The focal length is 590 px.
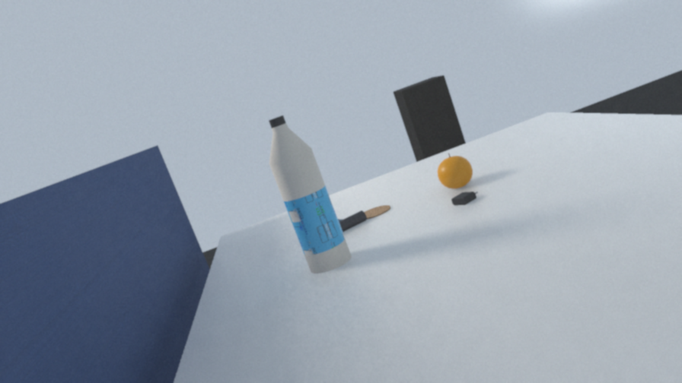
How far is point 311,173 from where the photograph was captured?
1.13m

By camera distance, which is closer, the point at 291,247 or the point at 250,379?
the point at 250,379

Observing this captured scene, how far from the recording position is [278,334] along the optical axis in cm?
92.8

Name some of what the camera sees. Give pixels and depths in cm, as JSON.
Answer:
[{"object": "plug", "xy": [464, 198], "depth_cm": 125.3}, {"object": "coaster", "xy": [377, 211], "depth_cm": 146.1}, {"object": "bottle", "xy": [307, 200], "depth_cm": 112.5}]

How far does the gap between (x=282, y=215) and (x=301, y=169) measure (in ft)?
2.54

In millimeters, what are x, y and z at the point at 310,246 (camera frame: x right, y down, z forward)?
(-60, 107, 1148)

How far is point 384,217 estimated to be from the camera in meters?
1.40

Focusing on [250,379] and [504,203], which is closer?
[250,379]

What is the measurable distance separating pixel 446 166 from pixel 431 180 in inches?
8.41

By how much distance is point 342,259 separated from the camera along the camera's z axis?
115.7cm

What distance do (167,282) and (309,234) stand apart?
42.0 cm

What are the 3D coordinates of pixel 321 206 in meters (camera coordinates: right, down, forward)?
(-0.037, 0.028, 1.136)

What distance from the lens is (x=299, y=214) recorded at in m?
1.13

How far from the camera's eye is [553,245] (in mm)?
886

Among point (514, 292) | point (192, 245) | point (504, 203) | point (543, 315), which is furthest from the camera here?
point (192, 245)

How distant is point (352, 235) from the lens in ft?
4.41

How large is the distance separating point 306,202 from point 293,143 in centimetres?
11.5

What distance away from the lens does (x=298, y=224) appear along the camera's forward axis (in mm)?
1143
